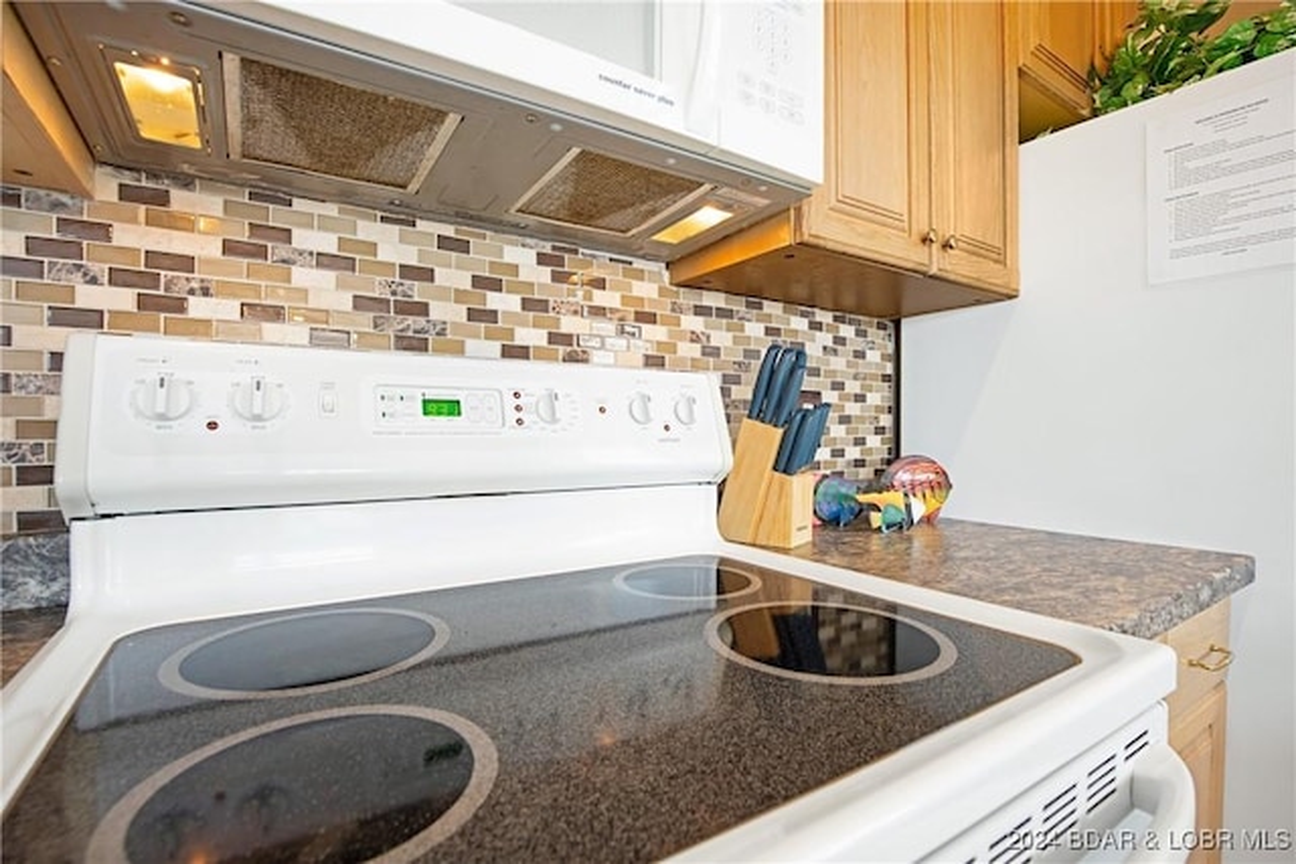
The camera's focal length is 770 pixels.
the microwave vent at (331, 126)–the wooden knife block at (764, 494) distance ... 63.4 centimeters.
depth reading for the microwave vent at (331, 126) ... 71.5 centimeters.
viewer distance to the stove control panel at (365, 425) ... 75.2 centimeters.
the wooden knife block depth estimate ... 99.0 centimeters.
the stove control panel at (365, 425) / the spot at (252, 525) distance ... 13.4 centimeters.
